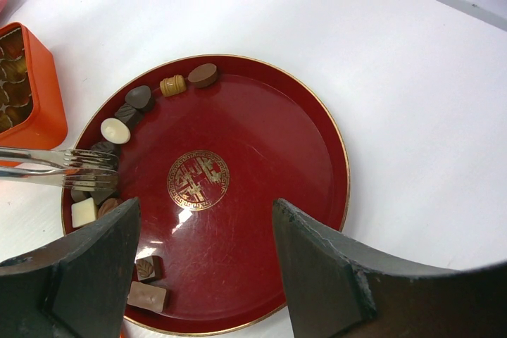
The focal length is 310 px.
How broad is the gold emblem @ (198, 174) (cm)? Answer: 6.9 cm.
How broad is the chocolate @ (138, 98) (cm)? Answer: 3.0 cm.
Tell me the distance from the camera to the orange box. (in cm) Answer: 37.4 cm.
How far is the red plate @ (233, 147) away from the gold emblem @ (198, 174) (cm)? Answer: 4.9 cm.
